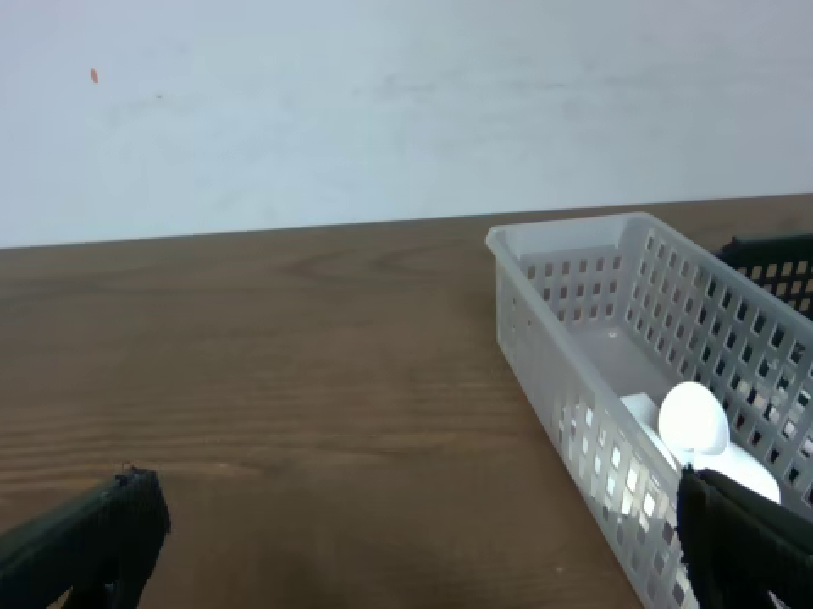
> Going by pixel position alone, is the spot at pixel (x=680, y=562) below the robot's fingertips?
Yep.
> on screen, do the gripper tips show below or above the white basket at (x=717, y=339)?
In the image, the gripper tips are below the white basket at (x=717, y=339).
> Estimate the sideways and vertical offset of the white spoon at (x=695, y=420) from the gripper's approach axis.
The sideways and vertical offset from the gripper's axis to the white spoon at (x=695, y=420) is 6.1 inches right and 4.6 inches down.
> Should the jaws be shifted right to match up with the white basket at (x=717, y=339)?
yep
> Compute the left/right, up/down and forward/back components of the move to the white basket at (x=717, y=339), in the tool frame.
Go 7.2 inches right, 3.6 inches down and 8.6 inches forward.
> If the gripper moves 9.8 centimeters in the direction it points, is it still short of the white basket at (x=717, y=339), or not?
yep
